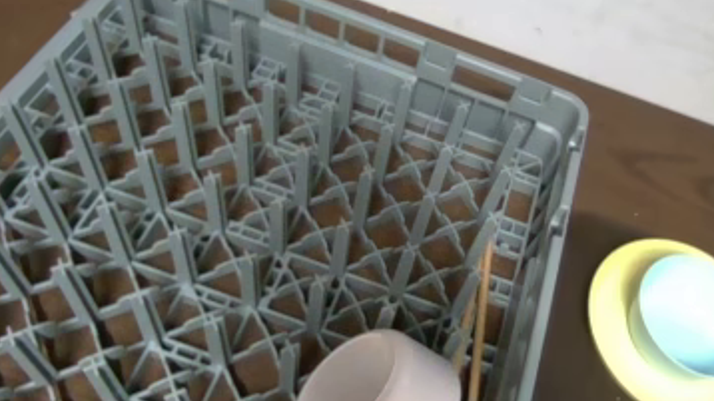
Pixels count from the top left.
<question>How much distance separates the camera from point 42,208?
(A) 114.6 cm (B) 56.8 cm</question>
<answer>(B)</answer>
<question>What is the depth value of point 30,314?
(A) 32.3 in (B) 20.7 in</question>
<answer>(B)</answer>
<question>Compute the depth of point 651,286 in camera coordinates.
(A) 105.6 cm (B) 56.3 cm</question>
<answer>(B)</answer>
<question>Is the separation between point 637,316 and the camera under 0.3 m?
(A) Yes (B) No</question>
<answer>(B)</answer>
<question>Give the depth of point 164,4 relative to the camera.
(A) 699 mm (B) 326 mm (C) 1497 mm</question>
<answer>(A)</answer>
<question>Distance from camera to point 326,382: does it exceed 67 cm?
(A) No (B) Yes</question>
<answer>(A)</answer>
